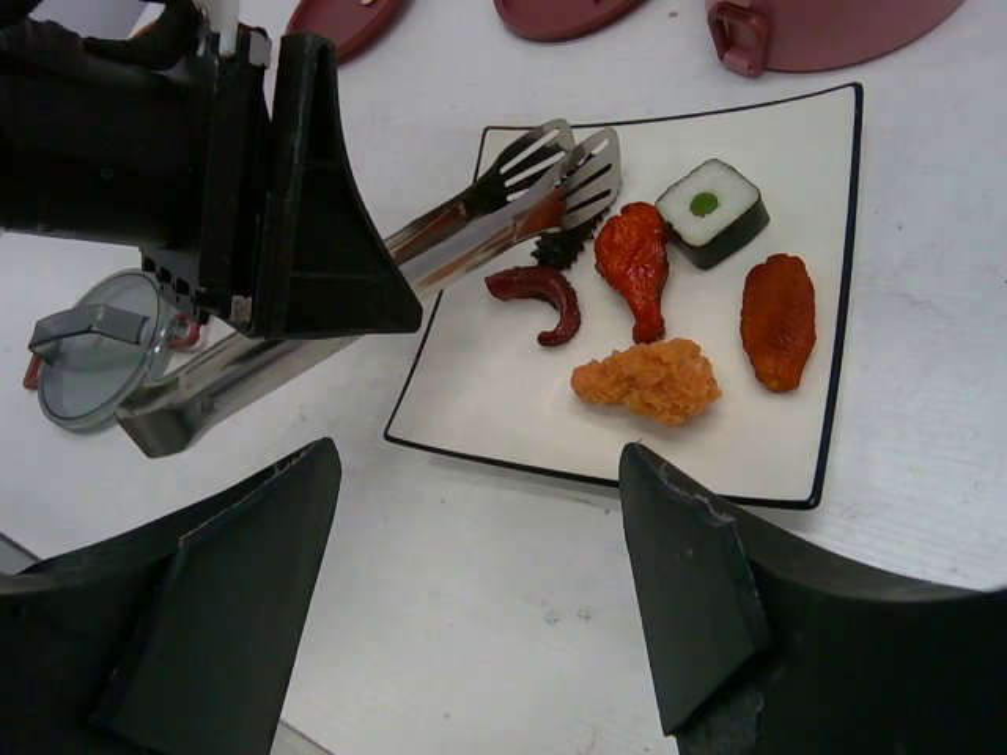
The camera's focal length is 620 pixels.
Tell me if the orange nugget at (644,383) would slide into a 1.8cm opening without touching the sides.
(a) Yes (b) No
b

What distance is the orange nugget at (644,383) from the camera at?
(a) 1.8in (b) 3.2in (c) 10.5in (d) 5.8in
c

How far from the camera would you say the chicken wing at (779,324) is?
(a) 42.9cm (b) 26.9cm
b

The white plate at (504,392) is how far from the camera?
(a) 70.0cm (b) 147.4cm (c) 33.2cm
c

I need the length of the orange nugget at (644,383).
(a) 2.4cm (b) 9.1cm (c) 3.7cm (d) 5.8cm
d

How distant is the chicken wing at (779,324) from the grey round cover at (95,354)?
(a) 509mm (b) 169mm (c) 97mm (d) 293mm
a

